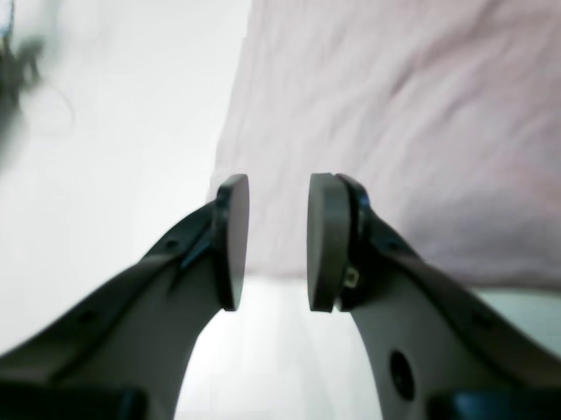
Question: Quick sanity check: the surface at <105, 229> more than 45cm out from the camera?
1) Yes
2) No
Answer: 2

Question: From this vantage point, how far off is the T-shirt at pixel <466, 117>?
1) 31.8cm
2) 20.4cm
Answer: 2

Question: Depth check: which is nearer the camera, the surface at <353, 91> or the surface at <496, 171>?
1) the surface at <353, 91>
2) the surface at <496, 171>
Answer: 2

Question: What's the camera depth reading for the surface at <132, 185>?
1) 15.0cm
2) 27.1cm
Answer: 2

